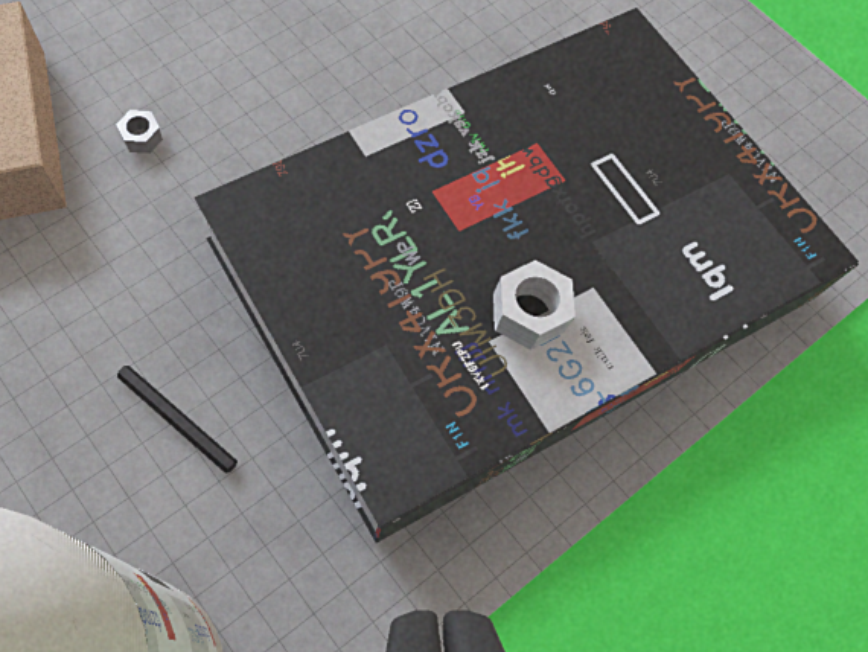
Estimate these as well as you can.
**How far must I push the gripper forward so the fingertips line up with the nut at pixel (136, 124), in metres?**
0.278 m.

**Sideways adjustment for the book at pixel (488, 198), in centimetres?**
Right by 4.0 cm.

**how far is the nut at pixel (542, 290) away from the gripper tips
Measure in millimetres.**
196 mm.

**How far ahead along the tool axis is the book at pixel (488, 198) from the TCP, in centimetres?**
22.3 cm.

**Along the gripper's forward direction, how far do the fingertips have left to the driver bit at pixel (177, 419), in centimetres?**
17.0 cm.

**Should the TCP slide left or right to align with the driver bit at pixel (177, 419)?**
Left.

